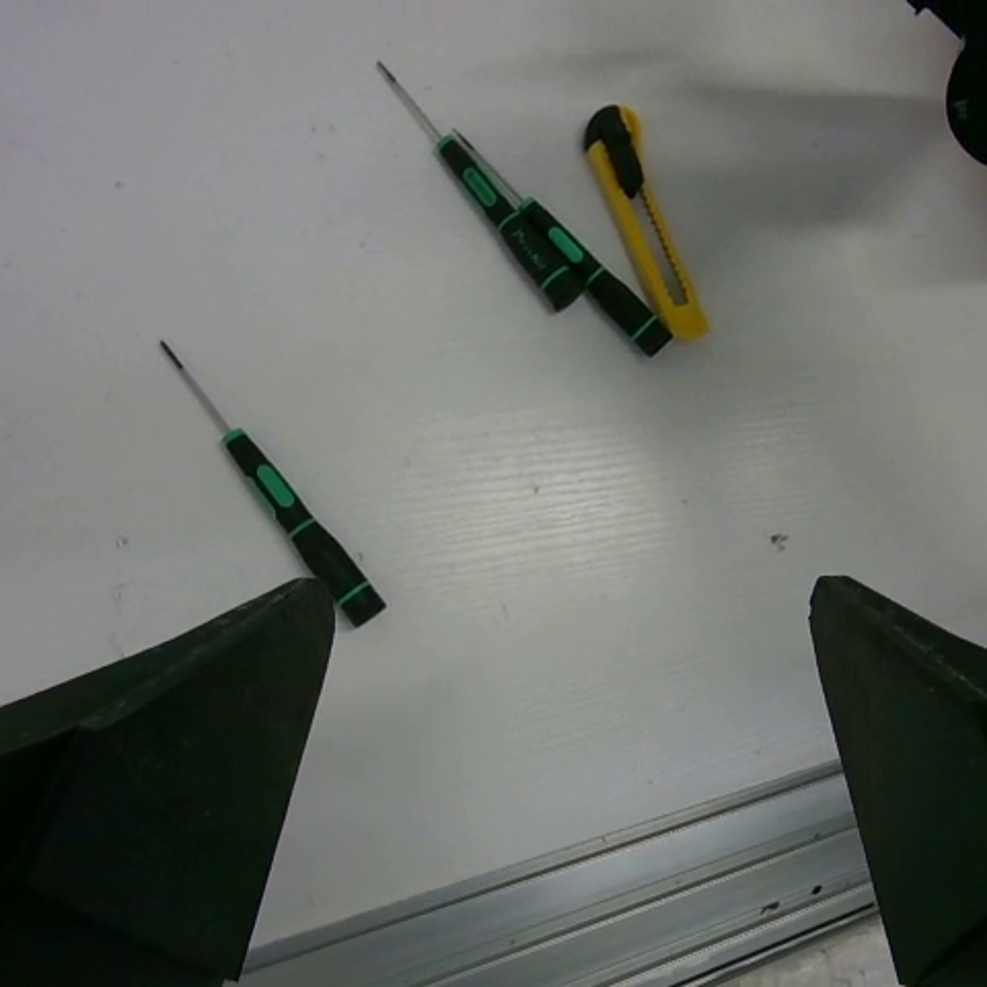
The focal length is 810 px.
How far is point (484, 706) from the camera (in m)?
0.354
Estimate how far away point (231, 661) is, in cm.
11.0
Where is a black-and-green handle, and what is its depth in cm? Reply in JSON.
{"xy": [537, 256], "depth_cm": 37.6}
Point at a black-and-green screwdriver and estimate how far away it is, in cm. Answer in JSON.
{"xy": [317, 545], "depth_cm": 32.8}
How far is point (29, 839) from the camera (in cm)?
7.2
